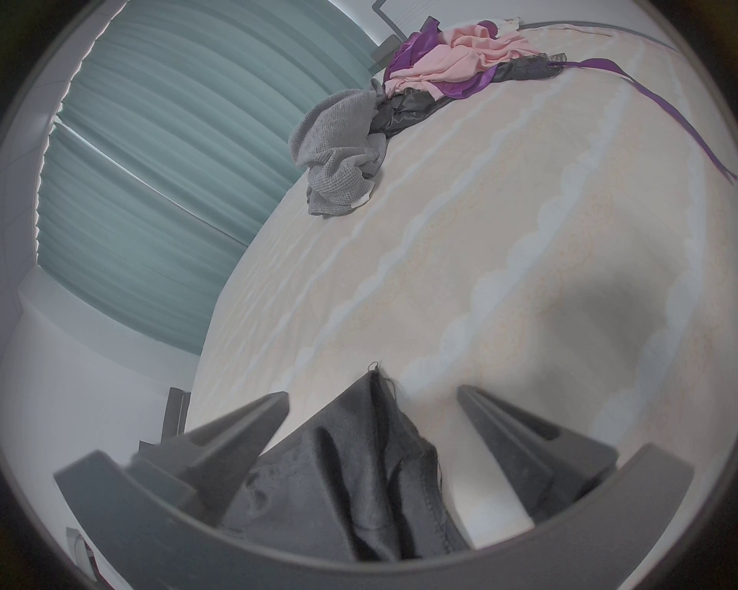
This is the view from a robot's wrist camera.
Find the distance between point 354,224 and point 309,222. In m, please.
0.161 m
Find the distance between point 244,191 and point 228,217. In m, please.
0.227 m
Find the distance between point 542,332 and point 392,331. In m, please.
0.078 m
Can you tell if point 392,331 is closer to the camera than point 354,224?
Yes
What's the z-distance of point 244,191 from the camera? In m, please.
1.144 m
What distance separates point 484,130 from the camera? In m, please.
0.136 m
As seen in the photo, which lies farther from the camera: point 542,332 or point 228,217?
Point 228,217
